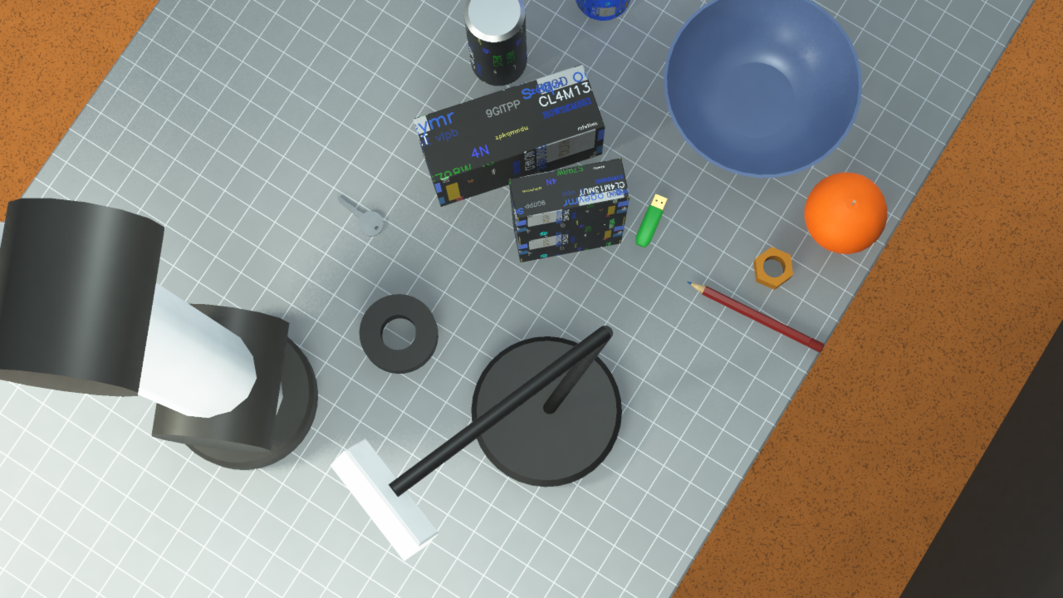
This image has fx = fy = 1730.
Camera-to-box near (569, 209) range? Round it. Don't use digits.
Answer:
five feet
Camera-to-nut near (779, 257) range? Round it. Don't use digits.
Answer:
five feet
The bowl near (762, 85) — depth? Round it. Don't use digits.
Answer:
five feet
